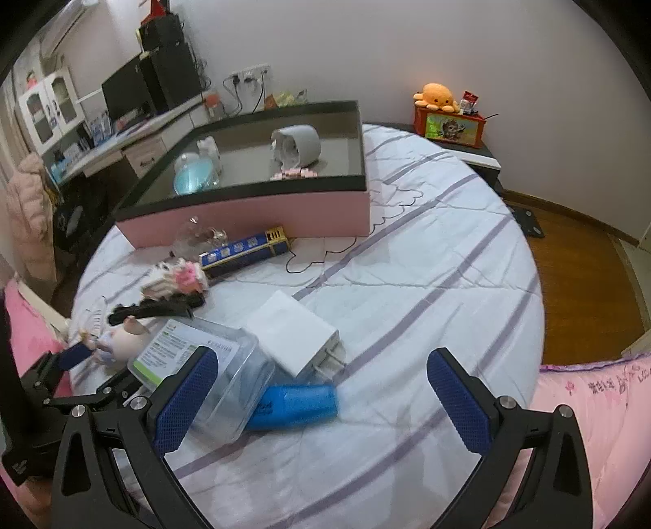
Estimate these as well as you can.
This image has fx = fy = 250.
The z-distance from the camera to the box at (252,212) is 20.1 centimeters.
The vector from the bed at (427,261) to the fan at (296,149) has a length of 20.5 centimeters.
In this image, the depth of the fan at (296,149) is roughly 27.7 centimeters.
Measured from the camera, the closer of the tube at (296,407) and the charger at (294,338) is the tube.
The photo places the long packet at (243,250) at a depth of 20.0 centimeters.
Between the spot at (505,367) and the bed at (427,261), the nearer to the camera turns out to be the spot at (505,367).
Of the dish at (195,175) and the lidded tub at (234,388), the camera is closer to the lidded tub.
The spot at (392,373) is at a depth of 14.1 centimeters.
